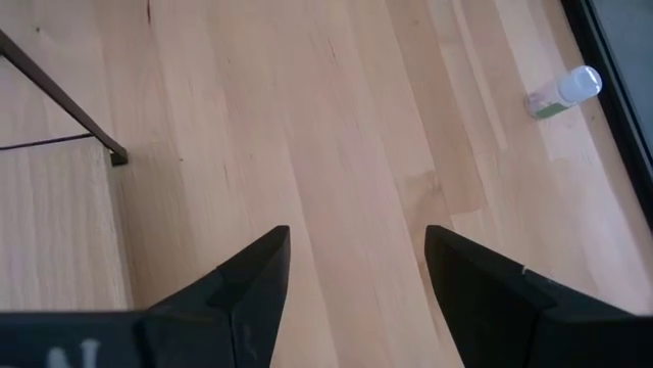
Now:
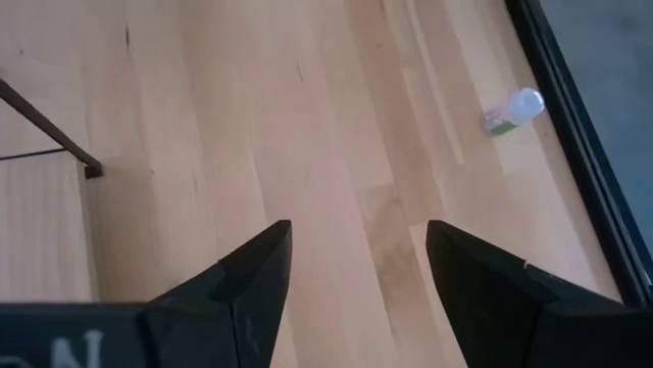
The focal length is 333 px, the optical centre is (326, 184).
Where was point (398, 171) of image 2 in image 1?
[438, 157]
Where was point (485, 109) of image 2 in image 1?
[529, 91]
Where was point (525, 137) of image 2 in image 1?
[572, 120]
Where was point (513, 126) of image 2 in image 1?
[563, 108]
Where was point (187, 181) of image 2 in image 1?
[217, 169]
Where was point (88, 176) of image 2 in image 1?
[114, 164]
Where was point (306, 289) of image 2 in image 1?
[345, 283]
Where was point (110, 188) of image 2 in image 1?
[137, 177]
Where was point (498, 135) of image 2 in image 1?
[543, 118]
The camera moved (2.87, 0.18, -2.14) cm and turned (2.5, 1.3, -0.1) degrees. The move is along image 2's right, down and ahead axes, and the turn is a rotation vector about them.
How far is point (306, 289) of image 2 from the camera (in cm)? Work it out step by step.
Same point in image 1: (345, 283)
Lens distortion: small
With the camera's turn undone = (345, 283) rotated by (-2.5, -1.3, 0.1) degrees = (337, 299)
Shift in x = 337 - 306 = 31 px
Pixels from centre = 337 - 326 = 11 px
Depth = (focal length * move right - pixels from centre * move ahead) / shift = (333 * 2.87 - 11 * (-2.14)) / 31 = (955.71 - (-23.54)) / 31 = 979.25 / 31 = 31.6 cm
